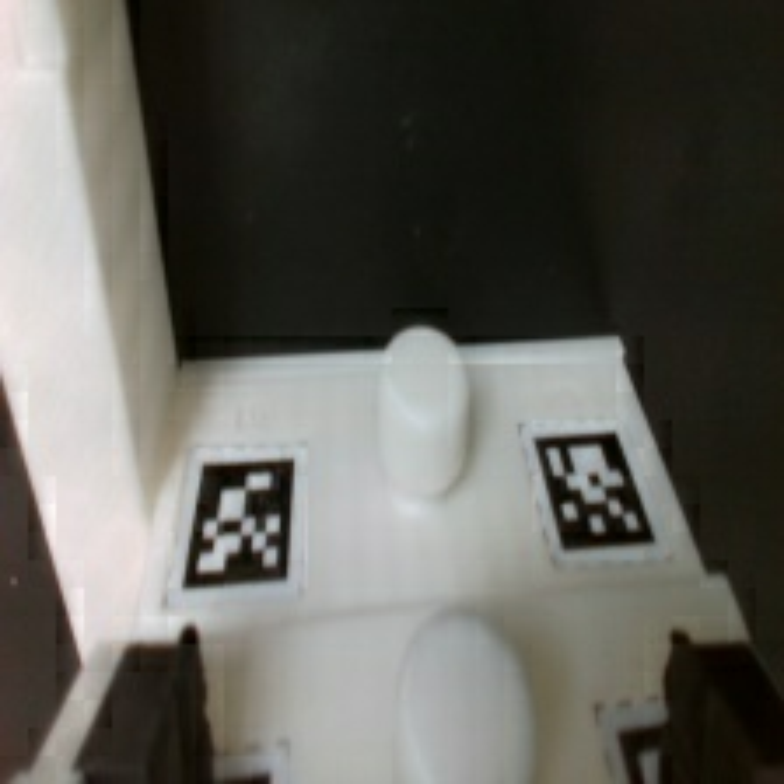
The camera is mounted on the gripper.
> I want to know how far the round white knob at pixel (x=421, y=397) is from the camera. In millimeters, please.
109 mm.
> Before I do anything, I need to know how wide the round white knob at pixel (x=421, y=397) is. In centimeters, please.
1.8 cm.
